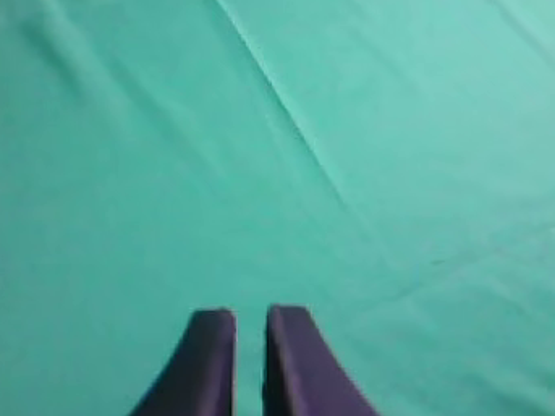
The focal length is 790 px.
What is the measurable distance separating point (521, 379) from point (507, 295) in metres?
0.06

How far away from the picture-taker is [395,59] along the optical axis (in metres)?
0.64

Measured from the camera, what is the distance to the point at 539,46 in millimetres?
667

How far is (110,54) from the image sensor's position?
607 mm

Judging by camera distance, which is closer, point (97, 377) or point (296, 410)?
point (296, 410)

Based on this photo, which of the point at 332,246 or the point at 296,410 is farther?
the point at 332,246

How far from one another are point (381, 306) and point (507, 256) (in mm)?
99

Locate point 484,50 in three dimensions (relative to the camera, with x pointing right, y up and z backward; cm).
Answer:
(16.9, 12.9, -65.6)

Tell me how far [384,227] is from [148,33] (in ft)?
0.80

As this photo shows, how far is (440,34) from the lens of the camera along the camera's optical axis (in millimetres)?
660

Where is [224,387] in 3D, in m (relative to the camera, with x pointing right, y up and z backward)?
(-0.006, -0.021, -0.095)

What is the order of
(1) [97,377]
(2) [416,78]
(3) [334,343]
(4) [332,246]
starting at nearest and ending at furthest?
(1) [97,377]
(3) [334,343]
(4) [332,246]
(2) [416,78]

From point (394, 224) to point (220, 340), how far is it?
45.9 centimetres

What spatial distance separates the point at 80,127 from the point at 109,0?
0.432ft

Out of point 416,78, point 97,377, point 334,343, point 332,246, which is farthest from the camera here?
point 416,78

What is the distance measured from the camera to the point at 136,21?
0.63 meters

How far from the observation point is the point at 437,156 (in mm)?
592

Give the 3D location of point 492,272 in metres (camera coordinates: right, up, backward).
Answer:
(0.143, -0.043, -0.545)

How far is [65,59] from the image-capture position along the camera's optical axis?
59.9 centimetres

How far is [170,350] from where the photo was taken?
1.598 feet

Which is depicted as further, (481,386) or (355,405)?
(481,386)

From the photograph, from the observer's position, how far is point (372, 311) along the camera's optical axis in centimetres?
51.7

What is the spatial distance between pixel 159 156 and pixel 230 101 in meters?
0.07
